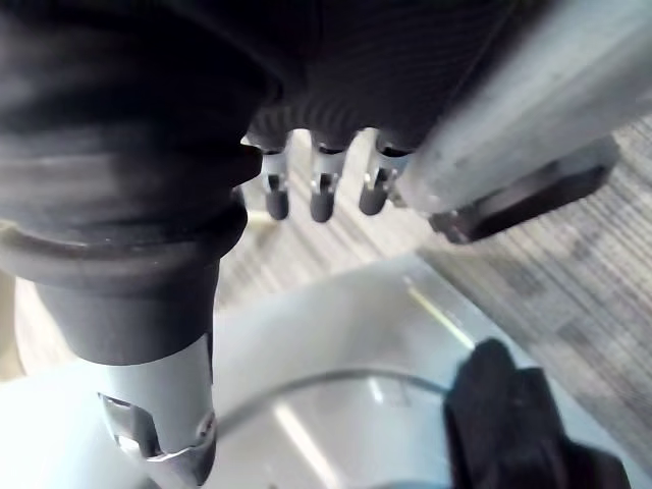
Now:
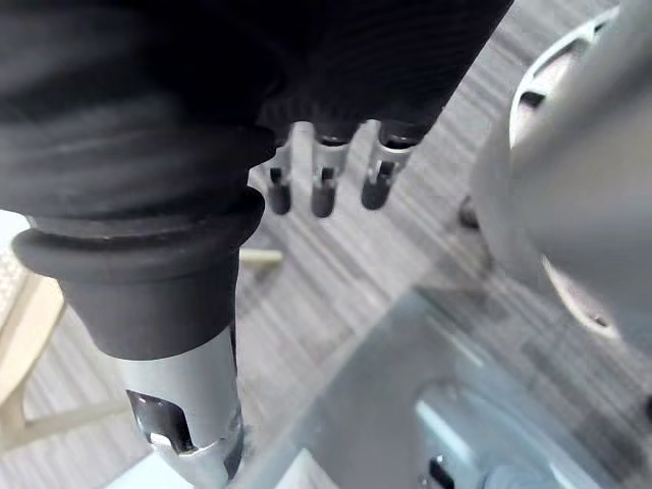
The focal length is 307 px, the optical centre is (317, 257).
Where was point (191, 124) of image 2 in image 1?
on the gripper
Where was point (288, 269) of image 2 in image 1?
[287, 233]
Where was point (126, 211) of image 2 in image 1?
on the gripper
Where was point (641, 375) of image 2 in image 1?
out of view
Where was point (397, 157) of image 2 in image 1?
on the gripper
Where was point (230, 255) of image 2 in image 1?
on the gripper
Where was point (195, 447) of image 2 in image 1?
on the gripper
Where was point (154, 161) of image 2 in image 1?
on the gripper
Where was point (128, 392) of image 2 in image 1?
on the gripper
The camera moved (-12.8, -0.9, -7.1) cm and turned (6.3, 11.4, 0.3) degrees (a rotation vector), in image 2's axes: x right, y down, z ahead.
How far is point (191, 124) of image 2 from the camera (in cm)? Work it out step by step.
In image 1: it moves with the camera, so can't triangulate
Depth by eye ≈ 4.6 cm
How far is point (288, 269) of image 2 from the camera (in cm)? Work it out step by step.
In image 1: (287, 233)
Lens distortion: small
Corrected for the turn = (287, 233) rotated by (-6.3, -11.4, -0.3) degrees = (223, 267)
Parallax in x = 223 − 288 = -65 px
Pixels from centre = 223 − 317 = -94 px
Depth = (focal length × move right − pixels from centre × move ahead) ÷ parallax = (307 × (-12.8) − (-94) × (-7.1)) ÷ (-65) = (-3929.6 − 667.4) ÷ (-65) = -4597 ÷ (-65) = 70.7 cm
